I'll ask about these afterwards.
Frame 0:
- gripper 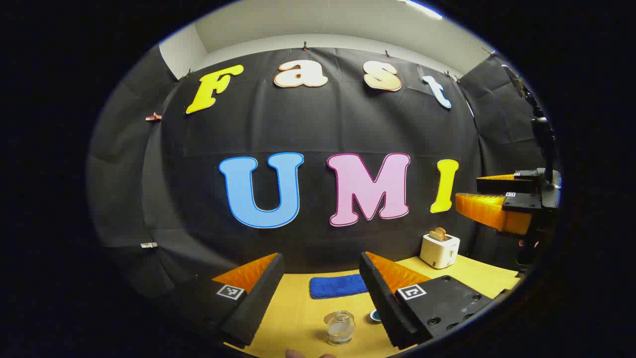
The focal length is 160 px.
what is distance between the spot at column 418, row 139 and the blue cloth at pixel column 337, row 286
A string stretched from the spot at column 418, row 139 to the blue cloth at pixel column 337, row 286 would measure 31.4 in.
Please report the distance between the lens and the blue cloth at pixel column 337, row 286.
Relative to the camera, the blue cloth at pixel column 337, row 286 sits at a depth of 20.3 in.
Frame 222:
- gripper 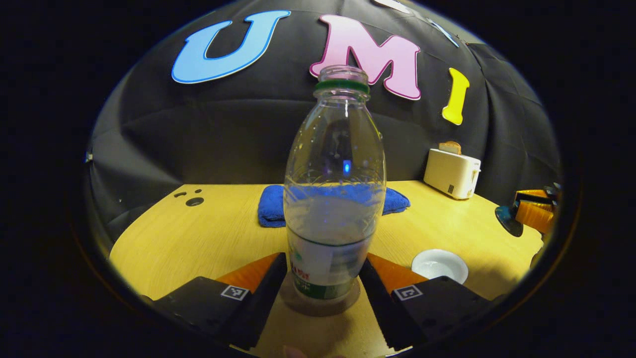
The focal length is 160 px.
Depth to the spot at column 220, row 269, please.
From the viewpoint of this photo, the spot at column 220, row 269 is 6.1 in away.
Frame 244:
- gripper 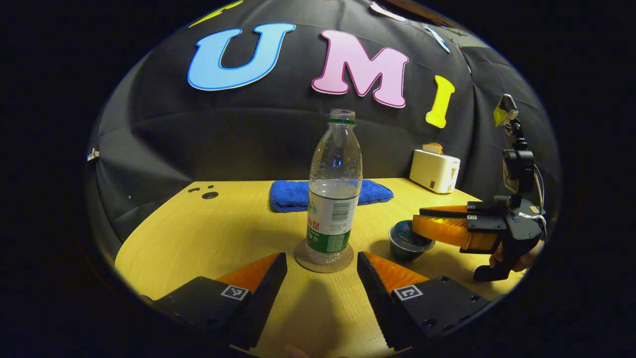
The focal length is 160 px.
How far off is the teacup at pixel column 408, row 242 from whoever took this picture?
From the lens, the teacup at pixel column 408, row 242 is about 7.1 in away.
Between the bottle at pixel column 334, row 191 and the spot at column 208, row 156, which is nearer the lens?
For the spot at column 208, row 156 versus the bottle at pixel column 334, row 191, closer to the camera is the bottle at pixel column 334, row 191.
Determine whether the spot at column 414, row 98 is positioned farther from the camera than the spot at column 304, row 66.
Yes.
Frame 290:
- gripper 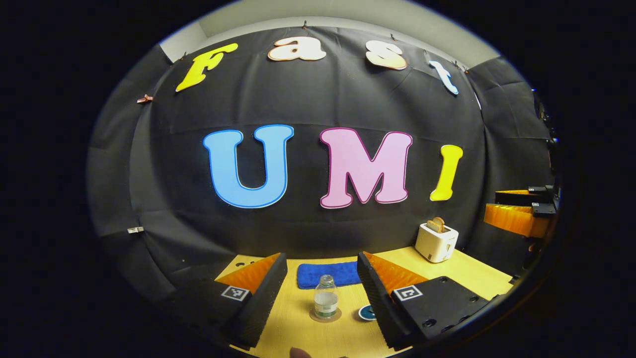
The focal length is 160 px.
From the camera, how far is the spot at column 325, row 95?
The camera depth at the spot at column 325, row 95 is 18.8 in.
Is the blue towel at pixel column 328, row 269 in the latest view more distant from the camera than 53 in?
No.
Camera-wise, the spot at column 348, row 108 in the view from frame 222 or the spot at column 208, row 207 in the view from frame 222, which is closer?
Of the spot at column 348, row 108 in the view from frame 222 and the spot at column 208, row 207 in the view from frame 222, the lower depth value goes to the spot at column 348, row 108 in the view from frame 222.
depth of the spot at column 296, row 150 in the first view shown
The distance from the camera to the spot at column 296, row 150 in the first view shown is 21.9 in.
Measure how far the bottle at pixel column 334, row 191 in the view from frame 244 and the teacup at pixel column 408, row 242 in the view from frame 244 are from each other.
The distance separating the bottle at pixel column 334, row 191 in the view from frame 244 and the teacup at pixel column 408, row 242 in the view from frame 244 is roughly 5.6 in.
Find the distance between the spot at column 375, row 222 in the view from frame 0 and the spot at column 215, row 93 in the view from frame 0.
In the real scene, the spot at column 375, row 222 in the view from frame 0 and the spot at column 215, row 93 in the view from frame 0 are separated by 39.6 in, point to point.
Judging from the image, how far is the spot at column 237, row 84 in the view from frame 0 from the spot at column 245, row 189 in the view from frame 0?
The spot at column 237, row 84 in the view from frame 0 and the spot at column 245, row 189 in the view from frame 0 are 22.7 in apart.
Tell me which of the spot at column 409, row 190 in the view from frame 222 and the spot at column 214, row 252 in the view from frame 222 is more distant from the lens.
Out of the spot at column 409, row 190 in the view from frame 222 and the spot at column 214, row 252 in the view from frame 222, the one further from the camera is the spot at column 409, row 190 in the view from frame 222.
